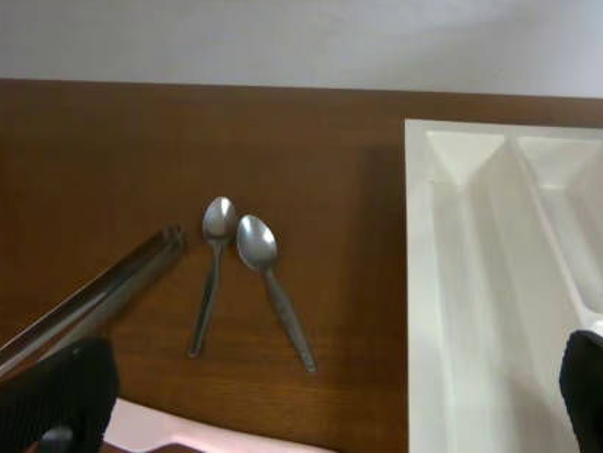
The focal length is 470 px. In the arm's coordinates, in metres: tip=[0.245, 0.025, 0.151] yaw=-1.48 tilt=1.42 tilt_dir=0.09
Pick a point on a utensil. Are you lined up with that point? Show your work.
Utensil: pixel (255, 235)
Where the gripper would land if lowered straight down: below the image
Gap right in the image ~ -0.062 m
Gap up in the image ~ 0.209 m
Image right, in the arm's axes = (cos(yaw), sin(yaw)) = (cos(-1.48), sin(-1.48)) = (0.091, -0.996)
Image up, in the arm's axes = (-sin(yaw), cos(yaw)) = (0.996, 0.091)
Move = gap right * image right + gap up * image up = -0.062 * (0.091, -0.996) + 0.209 * (0.996, 0.091) = (0.203, 0.081) m
Goal = tip + move = (0.245, 0.025) + (0.203, 0.081) = (0.448, 0.106) m
Distance to move = sqrt(0.203**2 + 0.081**2) = 0.219 m
Lined up (within 0.02 m)? 0.219 >= 0.02, so no
